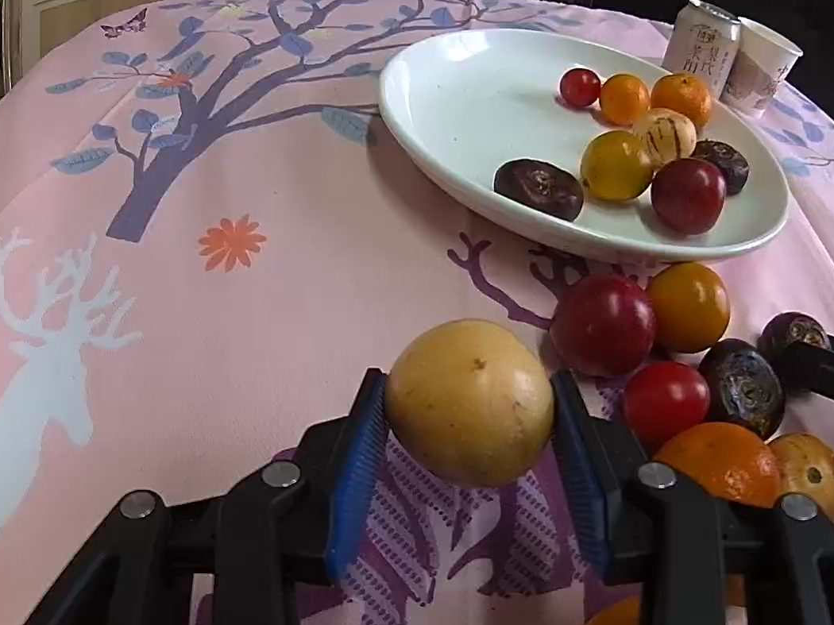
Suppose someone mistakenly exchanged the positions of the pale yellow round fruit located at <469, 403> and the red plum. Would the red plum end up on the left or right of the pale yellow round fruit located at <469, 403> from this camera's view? left
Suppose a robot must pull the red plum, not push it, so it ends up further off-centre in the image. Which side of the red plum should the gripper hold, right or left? right
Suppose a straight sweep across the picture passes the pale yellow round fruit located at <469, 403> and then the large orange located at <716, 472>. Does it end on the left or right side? right
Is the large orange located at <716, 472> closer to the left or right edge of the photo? right
